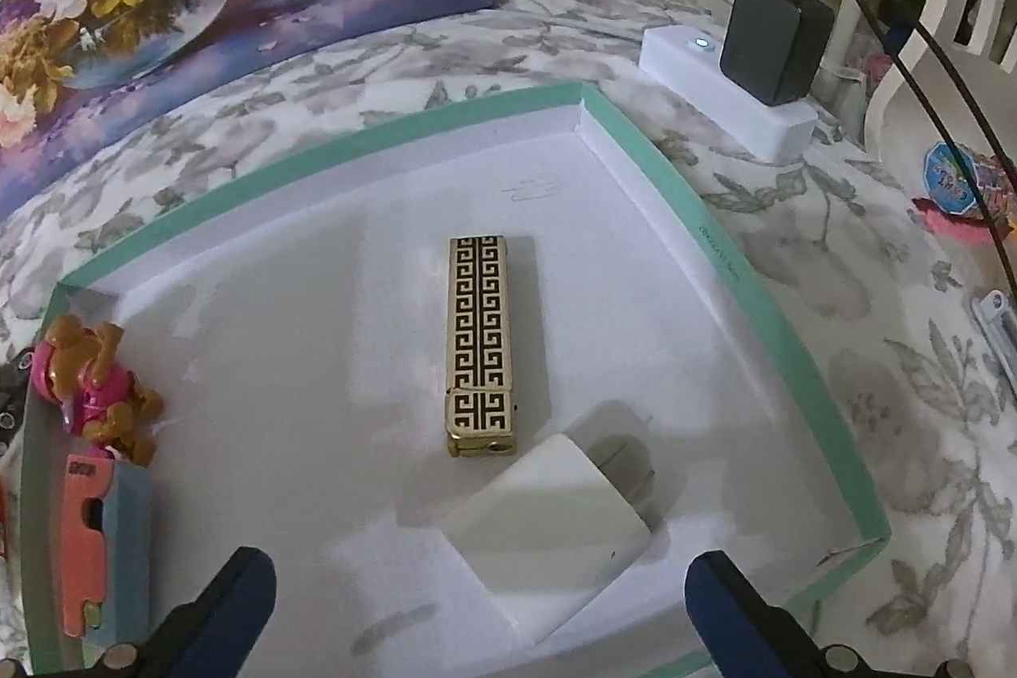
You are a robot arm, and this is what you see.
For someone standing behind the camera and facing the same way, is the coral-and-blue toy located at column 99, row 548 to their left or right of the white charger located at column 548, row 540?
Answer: left
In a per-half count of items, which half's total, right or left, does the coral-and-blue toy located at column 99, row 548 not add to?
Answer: right
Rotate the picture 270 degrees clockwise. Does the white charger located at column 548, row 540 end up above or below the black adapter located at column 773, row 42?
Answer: below
